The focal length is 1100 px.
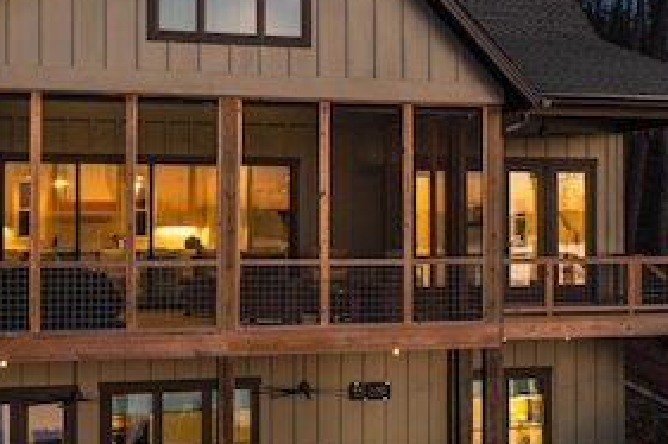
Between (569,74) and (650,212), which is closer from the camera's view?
(569,74)

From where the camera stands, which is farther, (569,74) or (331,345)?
(569,74)

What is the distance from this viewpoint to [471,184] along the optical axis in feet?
58.7

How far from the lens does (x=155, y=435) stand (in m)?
16.0

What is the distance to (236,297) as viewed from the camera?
13.2 m

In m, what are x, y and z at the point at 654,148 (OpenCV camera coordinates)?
(9.80, -2.26, 33.85)

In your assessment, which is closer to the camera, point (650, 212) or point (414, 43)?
point (414, 43)

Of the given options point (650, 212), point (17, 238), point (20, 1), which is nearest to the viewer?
point (20, 1)

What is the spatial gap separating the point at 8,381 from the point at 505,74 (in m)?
8.01

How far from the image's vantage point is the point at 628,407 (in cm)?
2431

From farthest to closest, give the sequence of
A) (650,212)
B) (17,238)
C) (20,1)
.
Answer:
1. (650,212)
2. (17,238)
3. (20,1)

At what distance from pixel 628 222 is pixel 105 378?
1601 cm

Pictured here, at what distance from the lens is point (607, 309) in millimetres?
15491

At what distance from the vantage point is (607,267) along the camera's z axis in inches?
715

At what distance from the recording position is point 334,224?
17.2m

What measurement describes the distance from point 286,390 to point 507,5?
7900 millimetres

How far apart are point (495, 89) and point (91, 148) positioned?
5.91 m

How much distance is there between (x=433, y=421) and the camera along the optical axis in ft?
56.8

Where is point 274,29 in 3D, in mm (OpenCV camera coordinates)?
(-724, -2343, 13378)

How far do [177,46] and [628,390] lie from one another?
16064mm

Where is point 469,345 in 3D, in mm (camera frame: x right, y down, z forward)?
(1719, 1568, 14071)

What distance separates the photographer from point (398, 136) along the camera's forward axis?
57.5 ft

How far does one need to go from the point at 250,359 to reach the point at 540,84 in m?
5.85
